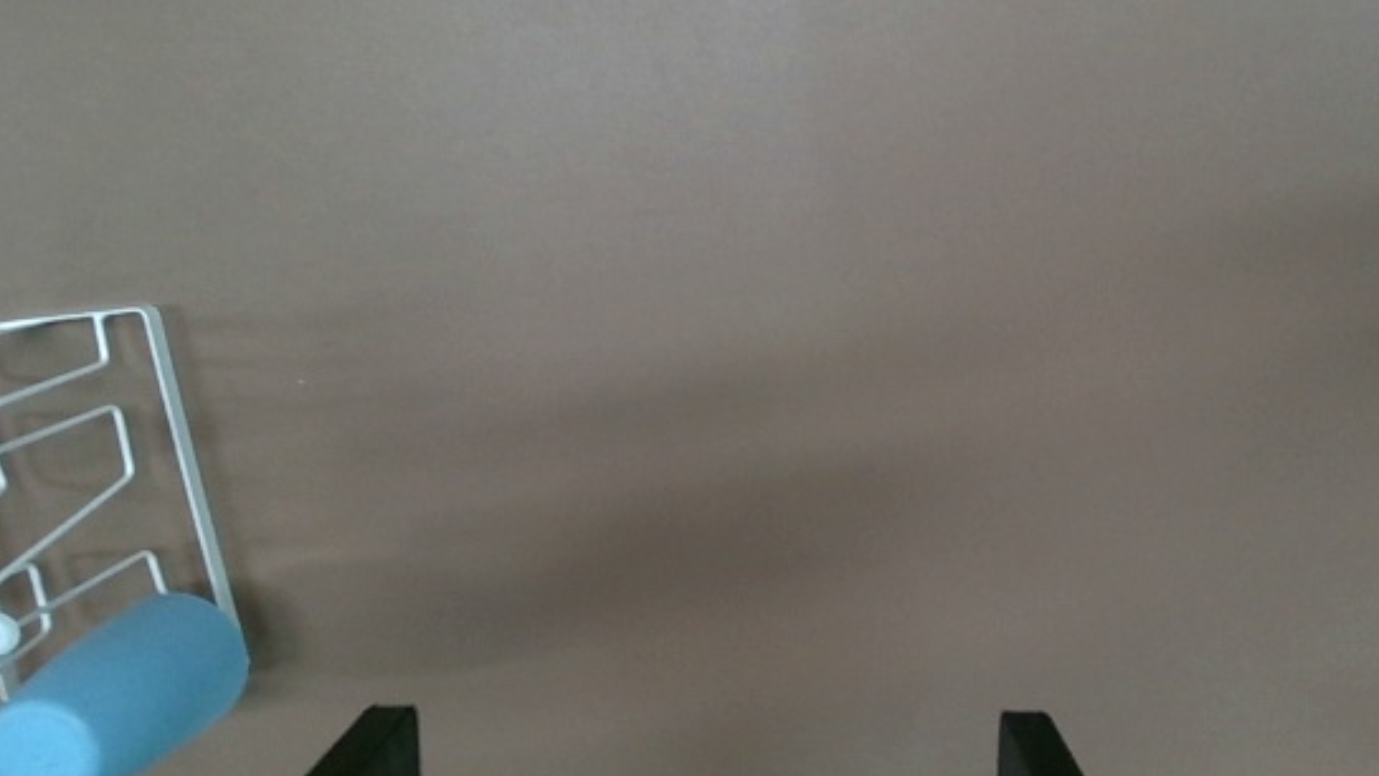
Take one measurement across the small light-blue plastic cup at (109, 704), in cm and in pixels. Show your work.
Physical size ≈ 7.0 cm
Edges: (73, 646), (148, 766)
Size in pixels = √((148 - 73)² + (766 - 646)²) = 142 px
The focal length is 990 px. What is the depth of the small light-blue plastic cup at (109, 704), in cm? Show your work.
Depth = focal length · physical size / size in pixels = 990 · 7.0 / 142 = 48.8 cm
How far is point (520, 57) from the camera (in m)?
0.543
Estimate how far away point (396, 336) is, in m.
0.568
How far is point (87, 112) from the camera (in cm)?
52.7
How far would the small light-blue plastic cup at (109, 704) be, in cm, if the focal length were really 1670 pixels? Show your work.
Depth = focal length · physical size / size in pixels = 1670 · 7.0 / 142 = 82.3 cm
